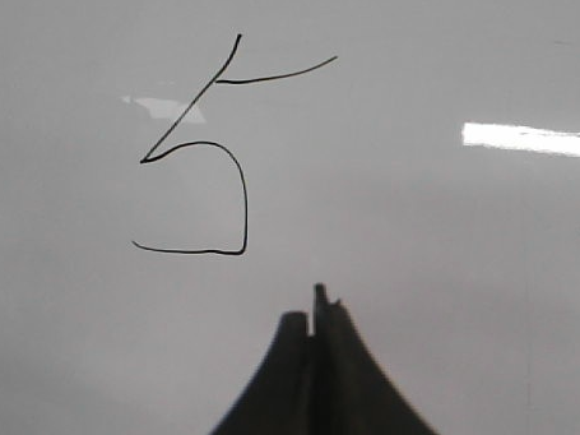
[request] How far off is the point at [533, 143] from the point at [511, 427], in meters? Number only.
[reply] 0.160
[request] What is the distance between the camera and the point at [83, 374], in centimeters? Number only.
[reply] 45.6
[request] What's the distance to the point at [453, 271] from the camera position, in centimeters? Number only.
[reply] 36.4
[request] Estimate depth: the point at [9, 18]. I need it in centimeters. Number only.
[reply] 45.8
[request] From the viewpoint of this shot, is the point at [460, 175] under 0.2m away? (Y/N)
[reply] N
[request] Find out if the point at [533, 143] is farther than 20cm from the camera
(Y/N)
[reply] Y
